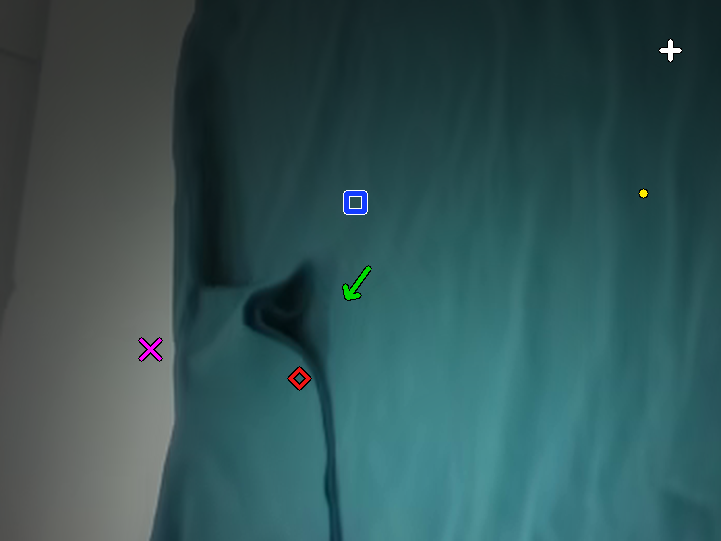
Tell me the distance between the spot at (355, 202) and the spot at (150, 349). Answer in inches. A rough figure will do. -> 9
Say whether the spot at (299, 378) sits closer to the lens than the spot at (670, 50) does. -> no
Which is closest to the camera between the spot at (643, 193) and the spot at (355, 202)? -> spot at (643, 193)
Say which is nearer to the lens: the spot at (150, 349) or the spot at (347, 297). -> spot at (347, 297)
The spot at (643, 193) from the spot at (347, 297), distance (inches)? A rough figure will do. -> 6
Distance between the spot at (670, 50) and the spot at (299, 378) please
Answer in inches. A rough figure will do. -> 8
